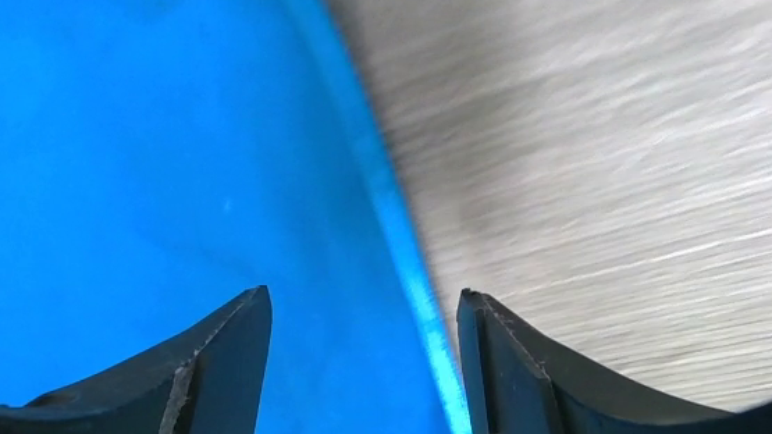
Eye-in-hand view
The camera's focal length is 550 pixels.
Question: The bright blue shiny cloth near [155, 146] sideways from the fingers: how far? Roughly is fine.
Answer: left by 7 centimeters

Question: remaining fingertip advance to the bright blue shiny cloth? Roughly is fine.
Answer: 6 centimeters

